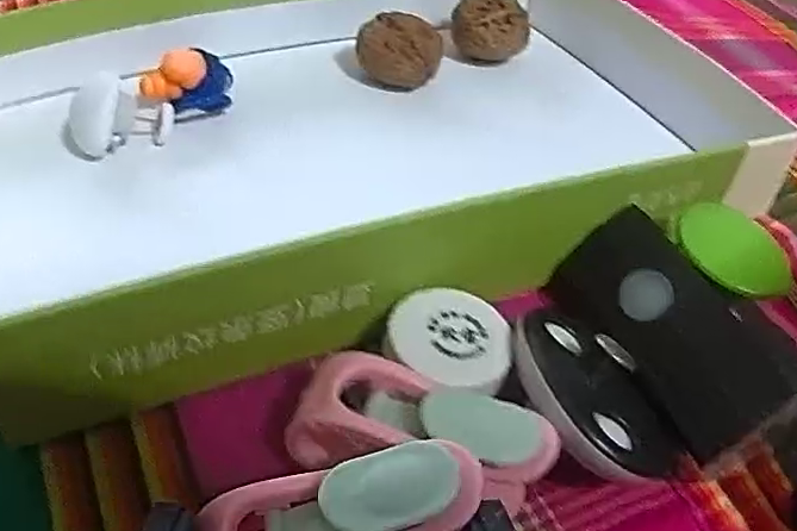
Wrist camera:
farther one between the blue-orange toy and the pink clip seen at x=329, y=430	the blue-orange toy
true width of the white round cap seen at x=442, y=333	1.0 in
